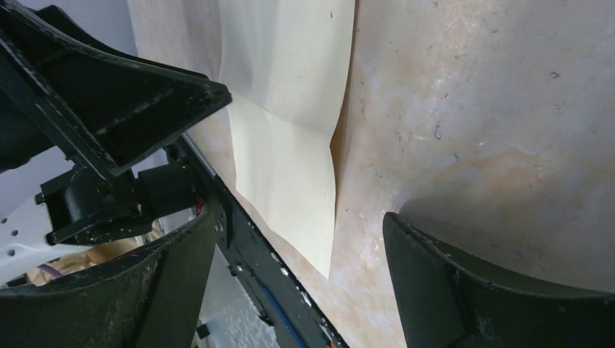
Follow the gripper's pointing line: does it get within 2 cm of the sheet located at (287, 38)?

Nope

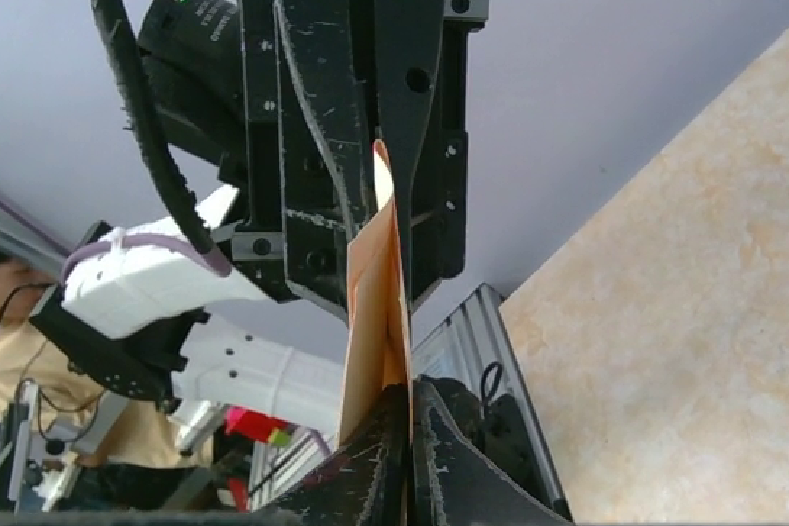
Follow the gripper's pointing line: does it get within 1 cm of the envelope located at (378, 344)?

Nope

